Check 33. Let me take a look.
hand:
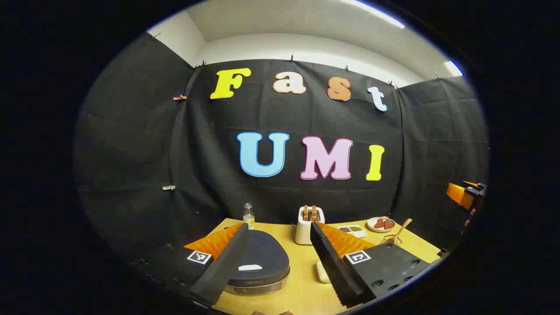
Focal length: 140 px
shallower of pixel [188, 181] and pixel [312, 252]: Pixel [312, 252].
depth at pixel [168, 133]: 73 cm.
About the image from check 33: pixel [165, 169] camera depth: 71 cm.
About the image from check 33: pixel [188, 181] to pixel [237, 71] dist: 102 cm.
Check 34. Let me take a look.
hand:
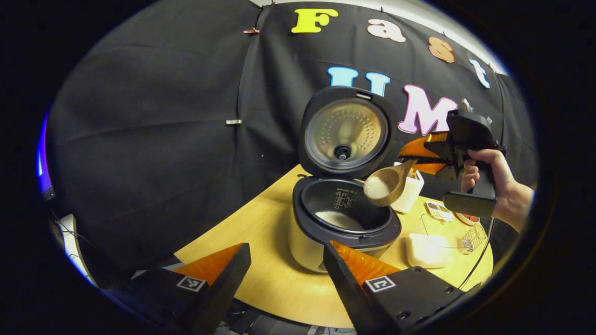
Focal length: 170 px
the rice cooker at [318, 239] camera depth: 24 cm.
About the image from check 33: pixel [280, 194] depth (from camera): 85 cm.
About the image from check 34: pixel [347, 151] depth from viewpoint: 40 cm.
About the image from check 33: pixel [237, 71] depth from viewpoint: 87 cm.
